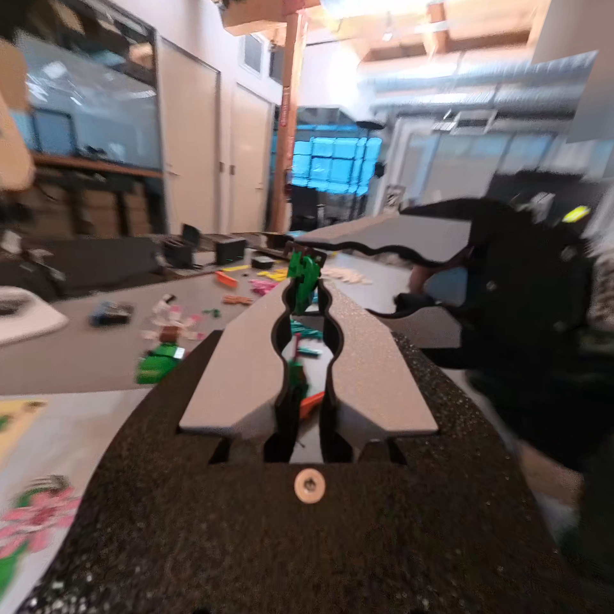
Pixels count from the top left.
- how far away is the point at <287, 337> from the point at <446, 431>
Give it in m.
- 0.063 metres
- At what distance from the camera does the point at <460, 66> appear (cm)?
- 369.9 centimetres
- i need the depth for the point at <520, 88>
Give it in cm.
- 391.0 centimetres
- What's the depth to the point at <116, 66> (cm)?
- 296.7 centimetres
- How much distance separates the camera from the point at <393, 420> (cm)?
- 6.6 centimetres
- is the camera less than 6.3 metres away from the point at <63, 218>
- yes
